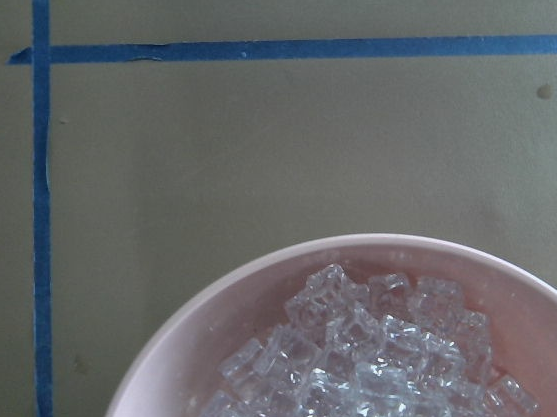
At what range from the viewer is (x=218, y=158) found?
25.7 centimetres

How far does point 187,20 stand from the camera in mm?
257

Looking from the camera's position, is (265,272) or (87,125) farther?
(87,125)

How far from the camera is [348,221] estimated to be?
25.3cm

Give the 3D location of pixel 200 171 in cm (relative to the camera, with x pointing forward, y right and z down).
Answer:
(25.8, -4.3, -2.1)

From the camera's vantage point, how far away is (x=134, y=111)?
0.260 m

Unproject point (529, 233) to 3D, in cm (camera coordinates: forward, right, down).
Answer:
(24.6, 13.6, 1.4)

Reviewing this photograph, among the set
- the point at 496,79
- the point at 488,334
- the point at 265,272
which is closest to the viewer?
the point at 265,272

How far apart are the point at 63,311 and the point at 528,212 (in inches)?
10.38

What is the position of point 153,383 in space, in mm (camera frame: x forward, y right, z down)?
(176, -47, 66)

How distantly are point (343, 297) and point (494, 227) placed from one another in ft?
0.326

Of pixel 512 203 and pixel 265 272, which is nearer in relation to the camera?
pixel 265 272

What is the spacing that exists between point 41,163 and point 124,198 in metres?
0.051

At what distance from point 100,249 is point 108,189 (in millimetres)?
34

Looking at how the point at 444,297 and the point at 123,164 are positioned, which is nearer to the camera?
the point at 444,297

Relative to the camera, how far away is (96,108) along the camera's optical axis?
0.858ft

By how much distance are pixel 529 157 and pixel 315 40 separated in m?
0.132

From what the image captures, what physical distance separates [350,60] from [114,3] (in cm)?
13.4

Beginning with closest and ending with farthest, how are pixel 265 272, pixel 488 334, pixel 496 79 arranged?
pixel 265 272, pixel 488 334, pixel 496 79

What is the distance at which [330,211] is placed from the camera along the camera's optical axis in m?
0.254

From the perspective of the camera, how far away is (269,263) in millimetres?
157

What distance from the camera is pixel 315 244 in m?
0.156

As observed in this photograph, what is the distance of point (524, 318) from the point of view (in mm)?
185
